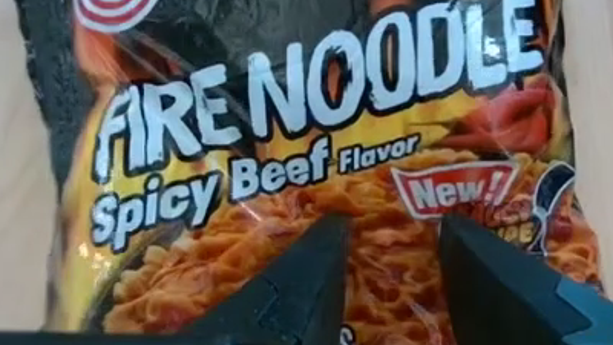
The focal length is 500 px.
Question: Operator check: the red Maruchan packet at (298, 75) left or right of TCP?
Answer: I'm going with left.

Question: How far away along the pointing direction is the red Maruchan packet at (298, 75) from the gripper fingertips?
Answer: 1.4cm forward.

